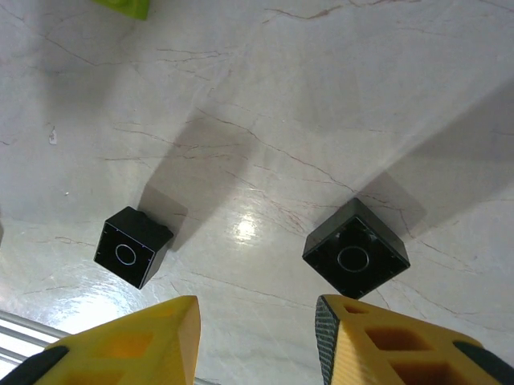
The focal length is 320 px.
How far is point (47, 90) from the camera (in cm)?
17.0
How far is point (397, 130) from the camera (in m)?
0.131
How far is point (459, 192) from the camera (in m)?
0.133
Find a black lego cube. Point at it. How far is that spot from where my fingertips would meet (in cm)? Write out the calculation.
Where the fingertips would meet: at (258, 312), depth ≈ 9.3 cm
Black lego cube: at (354, 250), depth ≈ 13.2 cm
Forward = object depth − fingertip depth = 13.2 − 9.3 = 3.9 cm
Right of the fingertips ≈ 4.1 cm
Down from the fingertips ≈ -1.1 cm
Distance = √(forward² + right² + down²) = √(3.9² + 4.1² + (-1.1)²) = 5.8 cm
